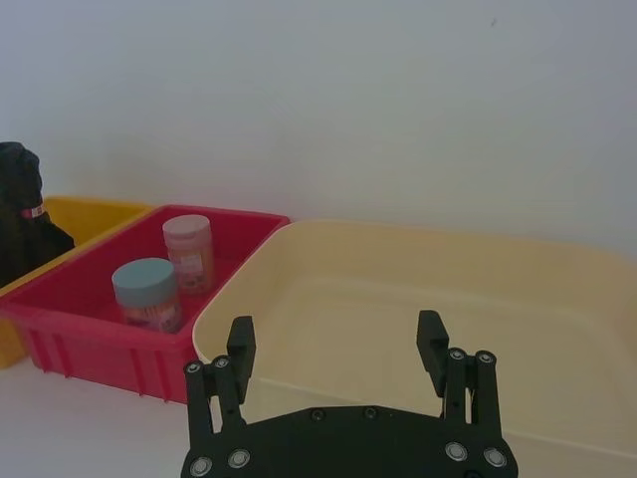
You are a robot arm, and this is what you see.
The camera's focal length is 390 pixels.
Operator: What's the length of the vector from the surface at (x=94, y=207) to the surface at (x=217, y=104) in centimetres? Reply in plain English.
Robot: Straight-line distance, the surface at (x=94, y=207) to the surface at (x=217, y=104): 23.0 cm.
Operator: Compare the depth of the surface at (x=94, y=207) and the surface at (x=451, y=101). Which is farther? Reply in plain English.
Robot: In terms of distance to the camera, between the surface at (x=94, y=207) and the surface at (x=451, y=101) the larger belongs to the surface at (x=94, y=207).
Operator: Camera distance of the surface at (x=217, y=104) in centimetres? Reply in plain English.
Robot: Measured from the camera, the surface at (x=217, y=104) is 44.3 cm away.
